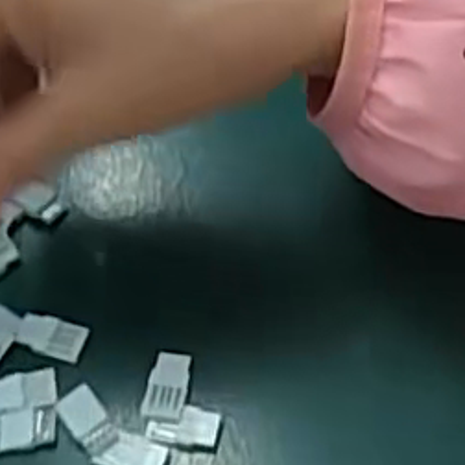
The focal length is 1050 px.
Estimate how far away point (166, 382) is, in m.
0.303
